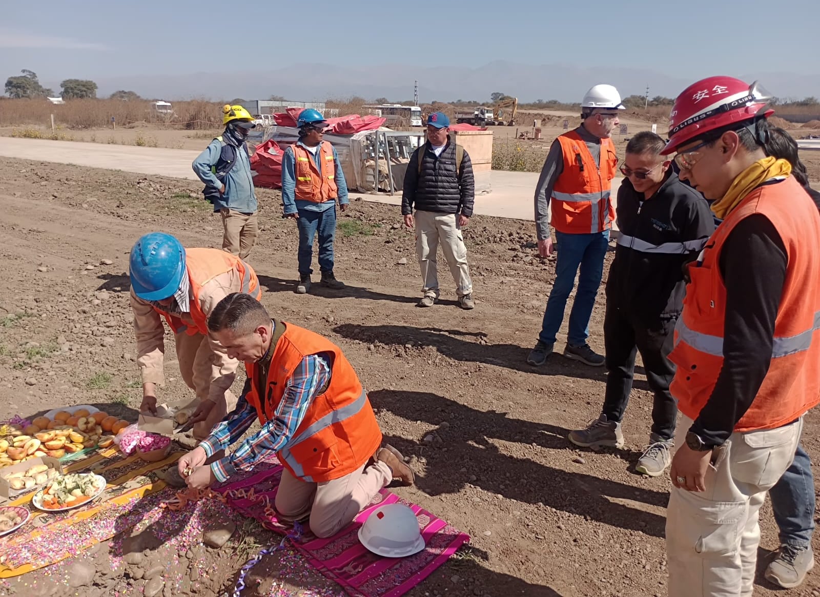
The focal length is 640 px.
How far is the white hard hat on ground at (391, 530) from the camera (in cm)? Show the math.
Endpoints: (358, 538), (424, 539)
True size: about 32.4 cm
Size in pixels = sqrt((424 - 358)^2 + (539 - 538)^2) = 66 px
Depth = focal length * true size / size in pixels = 640 * 32.4 / 66 = 314.2 cm
